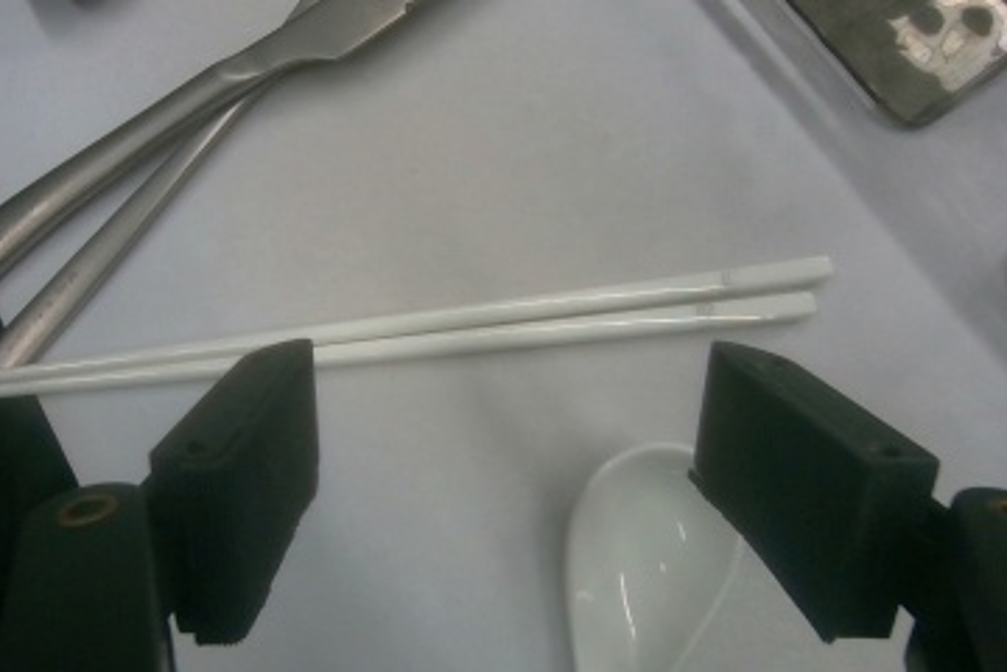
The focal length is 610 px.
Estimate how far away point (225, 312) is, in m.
0.18
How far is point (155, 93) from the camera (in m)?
0.20
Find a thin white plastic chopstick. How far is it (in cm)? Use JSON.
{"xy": [784, 306], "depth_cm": 18.0}
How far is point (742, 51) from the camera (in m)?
0.20
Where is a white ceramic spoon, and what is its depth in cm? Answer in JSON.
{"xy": [653, 539], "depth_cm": 16.8}
